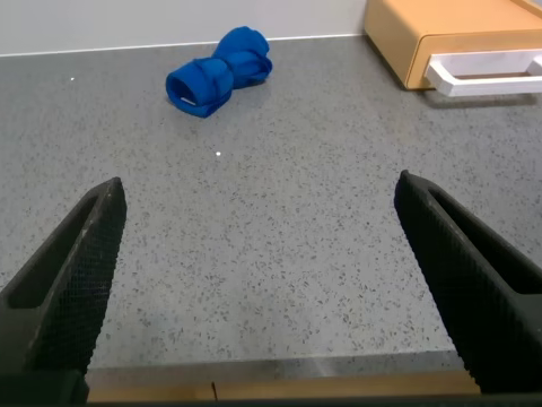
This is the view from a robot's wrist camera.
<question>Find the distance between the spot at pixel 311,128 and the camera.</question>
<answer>About 0.457 m.</answer>
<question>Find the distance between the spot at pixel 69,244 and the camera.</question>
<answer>About 0.084 m.</answer>
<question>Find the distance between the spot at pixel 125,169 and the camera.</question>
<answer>About 0.393 m.</answer>
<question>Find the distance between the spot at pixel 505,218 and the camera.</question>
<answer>About 0.363 m.</answer>
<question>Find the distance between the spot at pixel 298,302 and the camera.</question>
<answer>About 0.290 m.</answer>
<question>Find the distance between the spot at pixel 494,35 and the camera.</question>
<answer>About 0.478 m.</answer>
